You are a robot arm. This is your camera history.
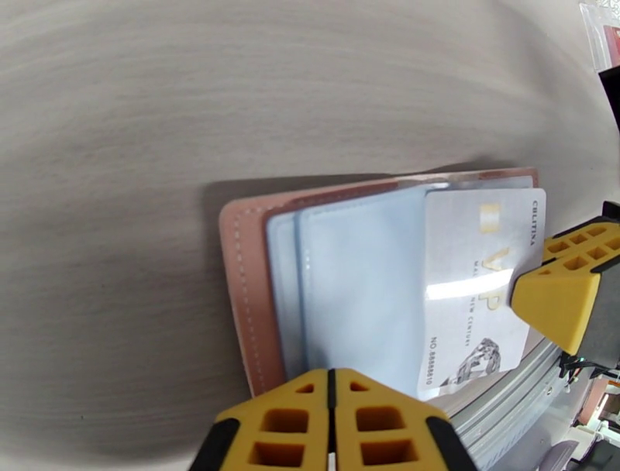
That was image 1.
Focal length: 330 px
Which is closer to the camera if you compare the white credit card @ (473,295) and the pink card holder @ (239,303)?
The pink card holder

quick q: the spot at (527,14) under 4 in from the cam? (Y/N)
N

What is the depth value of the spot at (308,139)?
3.6 in

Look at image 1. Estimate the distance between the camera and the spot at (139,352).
2.9 in

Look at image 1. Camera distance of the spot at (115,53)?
2.4 in

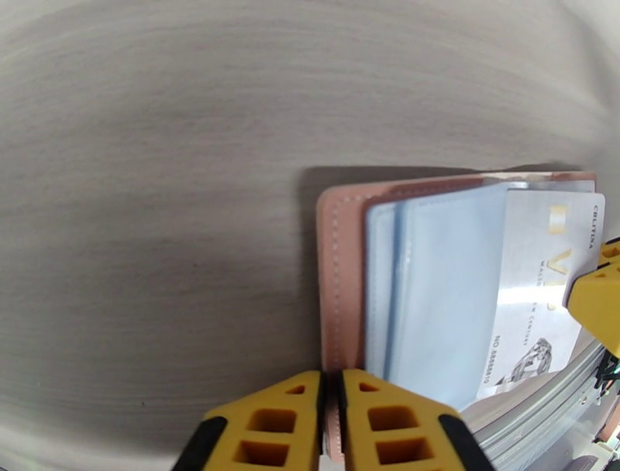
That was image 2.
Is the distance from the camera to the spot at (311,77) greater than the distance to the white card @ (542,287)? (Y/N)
N

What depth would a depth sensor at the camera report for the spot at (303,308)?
3.4 in

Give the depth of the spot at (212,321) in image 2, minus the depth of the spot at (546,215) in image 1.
-3.8 in

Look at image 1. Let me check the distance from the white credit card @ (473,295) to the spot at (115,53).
5.6 in

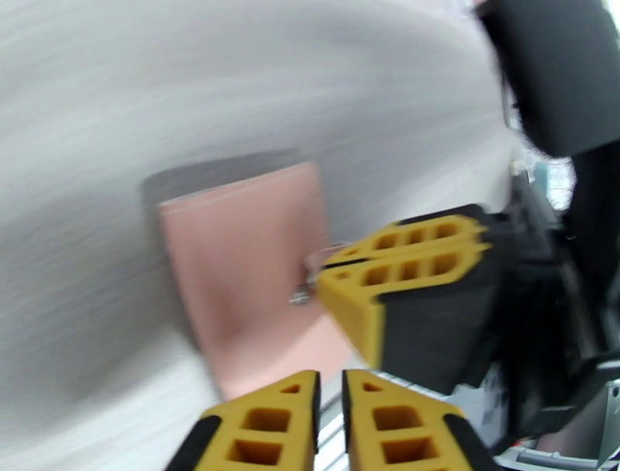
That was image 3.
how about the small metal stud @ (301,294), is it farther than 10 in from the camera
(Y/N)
N

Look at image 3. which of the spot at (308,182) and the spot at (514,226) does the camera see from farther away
The spot at (308,182)

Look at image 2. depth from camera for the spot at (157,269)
2.8 in

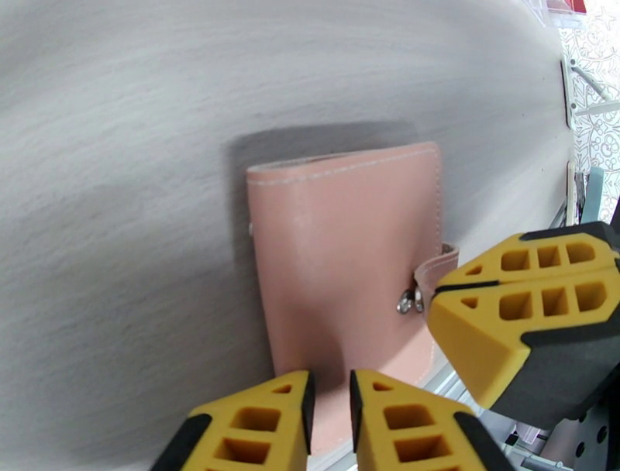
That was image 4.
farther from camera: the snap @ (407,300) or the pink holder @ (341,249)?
The snap

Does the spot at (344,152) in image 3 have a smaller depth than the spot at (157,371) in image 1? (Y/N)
N

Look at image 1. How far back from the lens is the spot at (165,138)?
2.8 in

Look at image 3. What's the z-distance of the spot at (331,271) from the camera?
4.9 in

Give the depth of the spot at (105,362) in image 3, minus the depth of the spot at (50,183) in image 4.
1.6 in

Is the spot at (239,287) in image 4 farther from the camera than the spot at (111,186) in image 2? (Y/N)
Y

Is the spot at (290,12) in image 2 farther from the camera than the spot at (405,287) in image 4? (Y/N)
N

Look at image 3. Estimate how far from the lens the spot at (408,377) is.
4.2 in

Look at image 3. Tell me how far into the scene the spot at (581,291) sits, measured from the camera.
2.8 in

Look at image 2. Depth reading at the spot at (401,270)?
3.3 in

